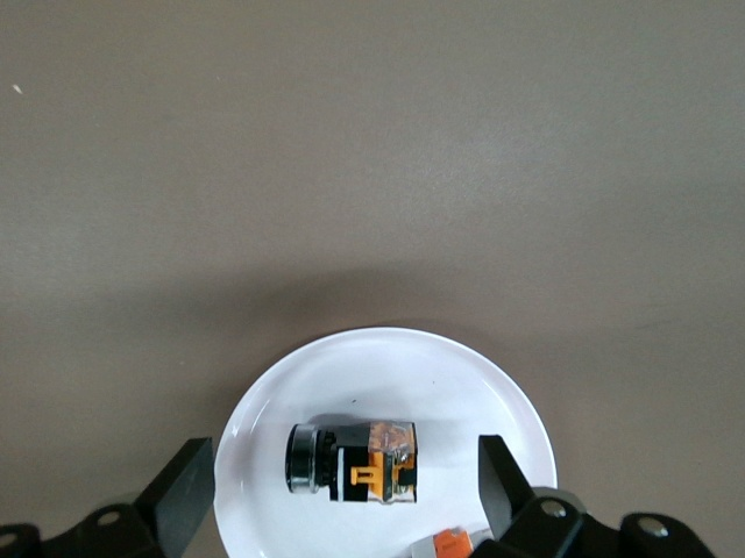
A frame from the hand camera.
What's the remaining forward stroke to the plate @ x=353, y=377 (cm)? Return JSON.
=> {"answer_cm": 8.5}
